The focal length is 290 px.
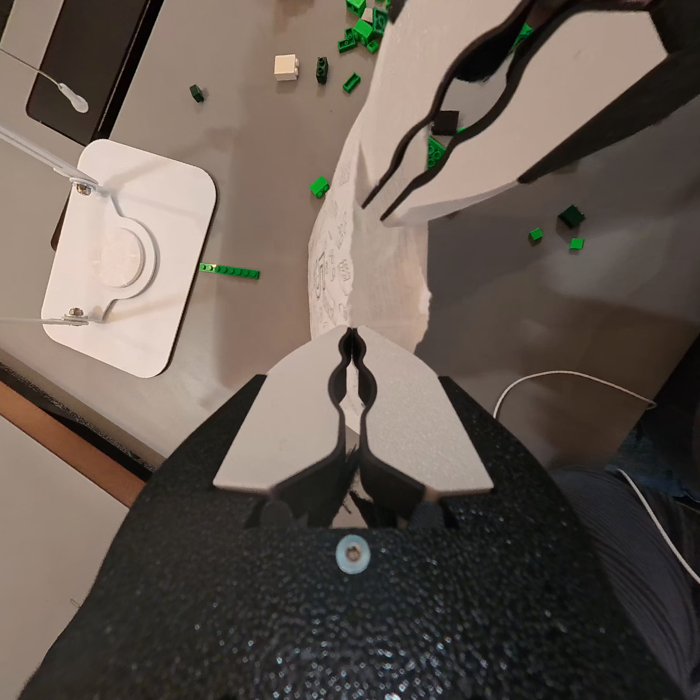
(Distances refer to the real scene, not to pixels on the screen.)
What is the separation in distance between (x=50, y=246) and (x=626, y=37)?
0.49 metres

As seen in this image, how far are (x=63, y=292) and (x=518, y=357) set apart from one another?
478mm

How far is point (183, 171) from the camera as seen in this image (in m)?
0.30

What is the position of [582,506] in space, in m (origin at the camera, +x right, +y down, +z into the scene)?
(0.144, 0.097, 0.182)

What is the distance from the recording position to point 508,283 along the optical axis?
0.26 meters

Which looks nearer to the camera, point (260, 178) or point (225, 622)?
point (225, 622)

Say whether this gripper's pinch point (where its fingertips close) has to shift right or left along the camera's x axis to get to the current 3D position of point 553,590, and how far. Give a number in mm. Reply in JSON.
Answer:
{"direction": "right", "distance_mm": 33}

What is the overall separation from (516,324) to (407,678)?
0.27 m

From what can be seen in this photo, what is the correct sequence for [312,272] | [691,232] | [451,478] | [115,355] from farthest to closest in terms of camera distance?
[115,355]
[691,232]
[312,272]
[451,478]

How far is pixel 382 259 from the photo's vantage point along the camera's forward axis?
0.14 m

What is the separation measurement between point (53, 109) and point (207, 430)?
478 mm

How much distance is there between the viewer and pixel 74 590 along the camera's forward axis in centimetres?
28.8

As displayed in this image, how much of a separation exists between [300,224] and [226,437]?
25.6 cm

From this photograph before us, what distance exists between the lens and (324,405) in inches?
3.31

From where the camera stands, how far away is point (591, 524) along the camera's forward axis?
6.75 inches

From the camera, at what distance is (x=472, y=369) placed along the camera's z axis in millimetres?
265

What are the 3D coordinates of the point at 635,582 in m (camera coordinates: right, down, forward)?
(0.149, 0.122, 0.154)

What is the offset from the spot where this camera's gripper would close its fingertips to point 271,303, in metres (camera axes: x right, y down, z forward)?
(-0.079, -0.037, 0.150)

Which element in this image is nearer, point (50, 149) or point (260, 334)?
point (260, 334)

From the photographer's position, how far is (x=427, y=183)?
0.11 meters

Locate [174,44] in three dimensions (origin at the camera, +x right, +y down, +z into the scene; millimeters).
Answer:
(-178, -310, 298)

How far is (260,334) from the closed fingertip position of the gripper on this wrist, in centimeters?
17.8

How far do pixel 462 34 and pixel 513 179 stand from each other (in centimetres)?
4.4

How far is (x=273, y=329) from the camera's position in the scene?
29.4cm

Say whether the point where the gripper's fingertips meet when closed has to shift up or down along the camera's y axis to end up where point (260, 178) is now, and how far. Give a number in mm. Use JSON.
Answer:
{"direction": "up", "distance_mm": 160}

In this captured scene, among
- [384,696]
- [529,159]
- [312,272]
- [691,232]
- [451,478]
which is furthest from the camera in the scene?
[691,232]
